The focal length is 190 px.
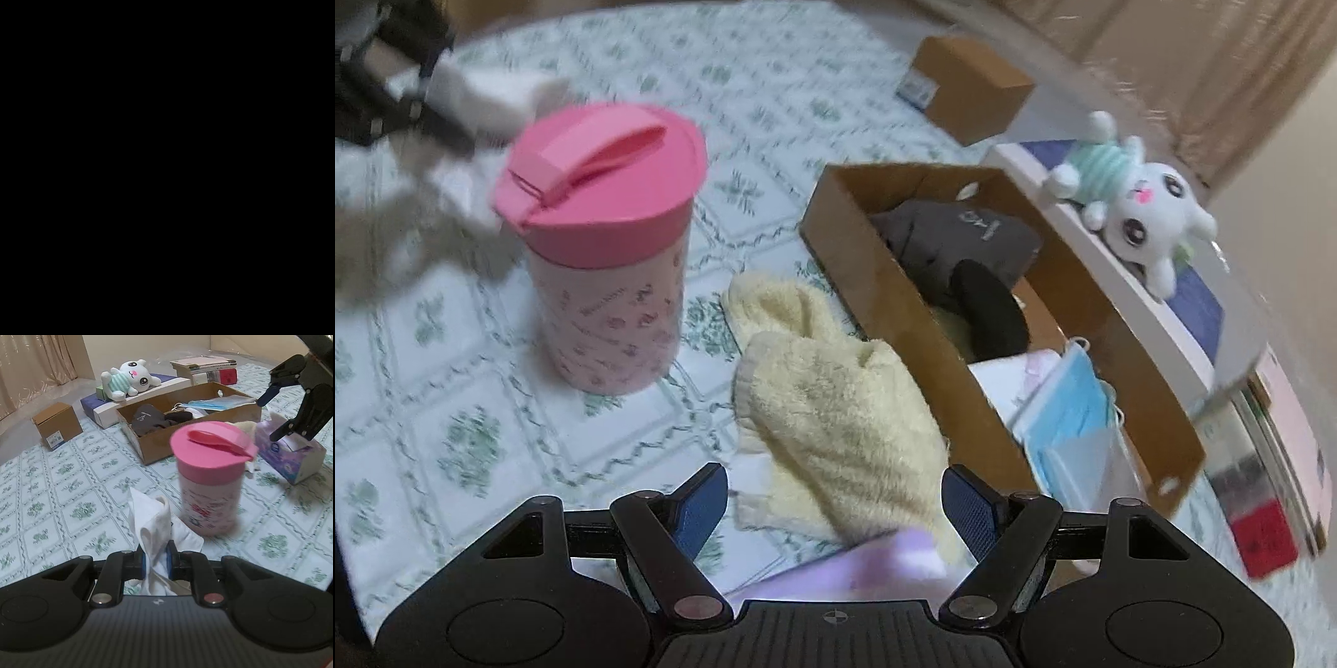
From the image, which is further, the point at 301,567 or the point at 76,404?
the point at 76,404

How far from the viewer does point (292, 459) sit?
27.8cm

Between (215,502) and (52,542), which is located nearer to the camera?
(215,502)

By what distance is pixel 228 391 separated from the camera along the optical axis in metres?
0.49

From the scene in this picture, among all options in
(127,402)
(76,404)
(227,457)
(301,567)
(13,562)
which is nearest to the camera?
(227,457)

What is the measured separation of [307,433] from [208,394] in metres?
0.43

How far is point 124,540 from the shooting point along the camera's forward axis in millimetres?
282

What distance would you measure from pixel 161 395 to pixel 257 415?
0.905 ft

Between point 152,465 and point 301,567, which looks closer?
point 301,567

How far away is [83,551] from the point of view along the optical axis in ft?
0.90

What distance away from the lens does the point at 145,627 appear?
0.158 ft

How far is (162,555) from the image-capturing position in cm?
13.1

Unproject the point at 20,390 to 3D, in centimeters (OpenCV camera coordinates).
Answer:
(-145.6, -111.4, 125.0)

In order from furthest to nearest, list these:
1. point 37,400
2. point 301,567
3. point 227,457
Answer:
point 37,400 → point 301,567 → point 227,457

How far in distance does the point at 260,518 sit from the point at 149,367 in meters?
1.24

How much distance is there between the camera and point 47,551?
0.28 meters

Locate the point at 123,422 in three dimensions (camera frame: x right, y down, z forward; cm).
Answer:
(-10.3, -19.1, 42.5)

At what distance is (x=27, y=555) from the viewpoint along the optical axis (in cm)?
27.4

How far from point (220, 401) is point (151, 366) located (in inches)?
37.65

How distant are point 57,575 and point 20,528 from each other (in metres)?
0.36

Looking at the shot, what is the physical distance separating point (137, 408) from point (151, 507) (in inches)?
17.45

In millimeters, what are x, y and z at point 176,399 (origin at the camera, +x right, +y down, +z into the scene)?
(33, -310, 522)

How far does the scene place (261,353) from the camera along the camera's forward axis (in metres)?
1.09
